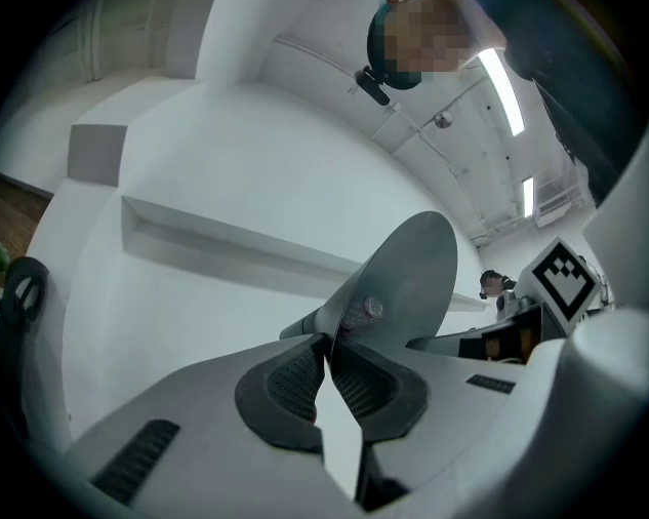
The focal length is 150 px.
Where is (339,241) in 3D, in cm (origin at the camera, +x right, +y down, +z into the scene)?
(6.6, -7.7, 65.6)

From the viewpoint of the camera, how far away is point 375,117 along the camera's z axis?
1202 millimetres

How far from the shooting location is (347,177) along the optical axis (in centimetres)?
87.9

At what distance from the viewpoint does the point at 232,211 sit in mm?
460

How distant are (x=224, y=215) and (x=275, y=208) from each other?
0.603 feet

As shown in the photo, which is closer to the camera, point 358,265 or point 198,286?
point 198,286

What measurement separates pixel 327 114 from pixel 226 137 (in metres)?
1.175

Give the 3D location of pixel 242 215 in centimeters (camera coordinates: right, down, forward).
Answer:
(-27.5, -14.6, 47.5)

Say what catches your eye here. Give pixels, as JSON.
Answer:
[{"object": "shade", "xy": [406, 283]}]

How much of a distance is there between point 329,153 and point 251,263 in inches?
32.85

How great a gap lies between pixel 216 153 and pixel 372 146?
1.505 m

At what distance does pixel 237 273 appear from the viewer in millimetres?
545

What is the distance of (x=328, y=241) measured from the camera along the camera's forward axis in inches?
24.50

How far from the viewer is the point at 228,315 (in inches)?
18.94

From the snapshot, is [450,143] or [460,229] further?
[460,229]

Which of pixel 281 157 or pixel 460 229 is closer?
pixel 281 157

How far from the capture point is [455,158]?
4.506 ft

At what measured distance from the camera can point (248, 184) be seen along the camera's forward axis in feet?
1.721
